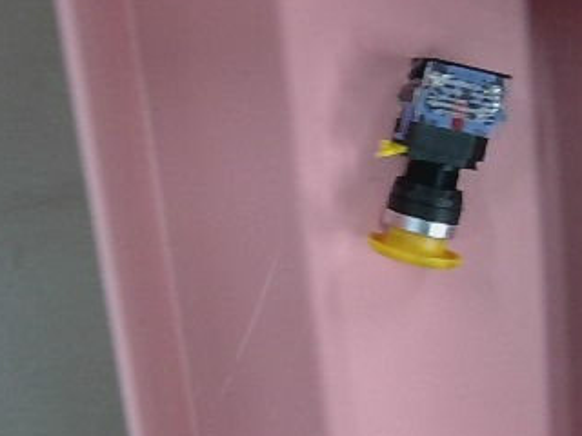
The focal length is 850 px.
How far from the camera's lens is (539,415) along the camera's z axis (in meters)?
0.378

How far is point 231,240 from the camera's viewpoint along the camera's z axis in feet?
1.124

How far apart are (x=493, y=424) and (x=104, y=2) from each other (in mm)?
242

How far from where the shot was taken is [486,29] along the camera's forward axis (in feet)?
1.095

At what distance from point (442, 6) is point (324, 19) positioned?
0.155 ft

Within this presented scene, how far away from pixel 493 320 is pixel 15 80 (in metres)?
0.220

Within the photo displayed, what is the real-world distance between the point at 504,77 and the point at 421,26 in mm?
41

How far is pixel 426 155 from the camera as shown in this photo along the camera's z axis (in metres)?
0.314

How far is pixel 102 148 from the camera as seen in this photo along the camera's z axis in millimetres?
243

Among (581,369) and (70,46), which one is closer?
(70,46)

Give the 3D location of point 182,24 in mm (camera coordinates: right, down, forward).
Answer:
(-41, -74, 320)

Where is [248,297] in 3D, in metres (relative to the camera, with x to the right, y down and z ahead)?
(-0.018, 0.032, 0.349)

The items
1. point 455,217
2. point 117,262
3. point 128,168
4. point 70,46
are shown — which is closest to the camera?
point 70,46

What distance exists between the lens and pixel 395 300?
1.173 feet

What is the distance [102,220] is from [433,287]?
168 mm

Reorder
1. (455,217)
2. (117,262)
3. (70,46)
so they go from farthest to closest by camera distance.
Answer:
(455,217) → (117,262) → (70,46)

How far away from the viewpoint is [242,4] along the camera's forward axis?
1.052 feet

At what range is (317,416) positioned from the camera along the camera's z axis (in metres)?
0.366

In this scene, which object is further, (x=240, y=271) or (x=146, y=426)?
(x=240, y=271)

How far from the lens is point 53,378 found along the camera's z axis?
13.92 inches

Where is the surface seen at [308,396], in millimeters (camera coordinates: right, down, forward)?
(7, 76, 363)

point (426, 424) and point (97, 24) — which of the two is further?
point (426, 424)

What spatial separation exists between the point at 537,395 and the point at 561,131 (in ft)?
0.383
